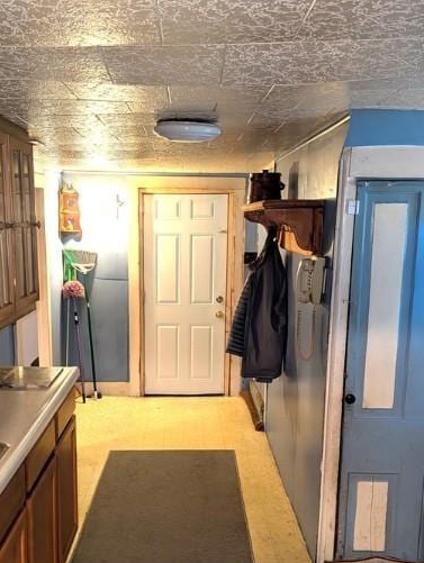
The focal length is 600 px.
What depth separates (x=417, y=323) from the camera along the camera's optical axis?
2701mm

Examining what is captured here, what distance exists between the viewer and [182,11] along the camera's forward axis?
4.31ft

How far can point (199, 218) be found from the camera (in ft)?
17.9

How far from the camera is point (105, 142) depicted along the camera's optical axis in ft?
10.9

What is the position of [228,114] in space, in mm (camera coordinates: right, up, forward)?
(63, 658, 2474)

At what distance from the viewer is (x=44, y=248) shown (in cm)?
463

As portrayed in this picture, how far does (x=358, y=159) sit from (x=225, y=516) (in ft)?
6.70

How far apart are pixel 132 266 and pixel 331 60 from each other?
12.7 ft

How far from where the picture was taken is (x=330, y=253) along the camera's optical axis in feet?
9.10

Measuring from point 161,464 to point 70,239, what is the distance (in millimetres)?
2293

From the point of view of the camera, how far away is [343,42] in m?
1.56

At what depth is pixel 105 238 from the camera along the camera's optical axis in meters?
5.41

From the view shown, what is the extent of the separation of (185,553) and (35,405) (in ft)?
3.95

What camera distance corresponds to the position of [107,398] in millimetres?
5454

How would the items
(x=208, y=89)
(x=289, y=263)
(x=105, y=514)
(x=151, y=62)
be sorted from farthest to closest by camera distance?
(x=289, y=263) > (x=105, y=514) > (x=208, y=89) > (x=151, y=62)

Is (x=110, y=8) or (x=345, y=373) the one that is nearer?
(x=110, y=8)

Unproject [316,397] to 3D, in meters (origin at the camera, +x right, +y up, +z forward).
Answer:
(0.51, -0.57, 2.95)

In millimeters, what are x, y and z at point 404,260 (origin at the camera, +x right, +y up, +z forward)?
(824, 86, 2675)

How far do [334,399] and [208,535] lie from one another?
41.7 inches

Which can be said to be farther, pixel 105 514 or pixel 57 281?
pixel 57 281

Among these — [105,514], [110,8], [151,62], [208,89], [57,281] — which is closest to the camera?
[110,8]

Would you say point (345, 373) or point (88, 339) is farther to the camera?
point (88, 339)

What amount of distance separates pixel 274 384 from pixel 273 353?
1.70 feet
